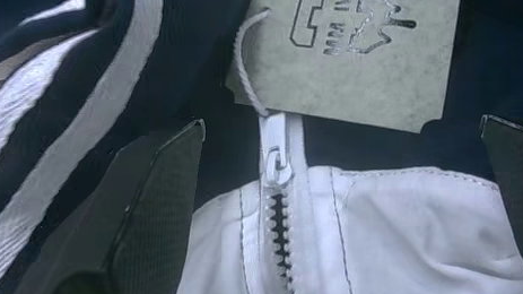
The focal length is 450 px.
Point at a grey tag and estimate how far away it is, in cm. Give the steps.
Location: (352, 31)
Opposite edges: (250, 7), (454, 33)
Size in the image = √((454 - 250)² + (33 - 7)²) = 206 px
True size ≈ 6.3 cm
Depth = focal length × true size / size in the image = 450 × 6.3 / 206 = 13.8 cm
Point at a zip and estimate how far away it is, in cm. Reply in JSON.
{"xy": [290, 275], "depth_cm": 11.4}
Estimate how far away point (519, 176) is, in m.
0.085
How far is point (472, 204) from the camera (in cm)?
11.1
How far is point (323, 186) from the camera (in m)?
0.121
